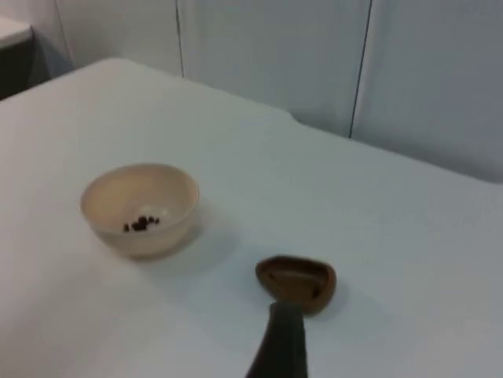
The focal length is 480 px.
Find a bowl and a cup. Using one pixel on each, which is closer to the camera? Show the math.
Bowl: pixel (139, 206), depth ≈ 66.5 cm
Cup: pixel (296, 282), depth ≈ 55.9 cm
Depths: 55.9 < 66.5
Closer: cup
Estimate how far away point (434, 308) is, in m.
0.547
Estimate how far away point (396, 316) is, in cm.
53.7
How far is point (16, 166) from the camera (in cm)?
76.2
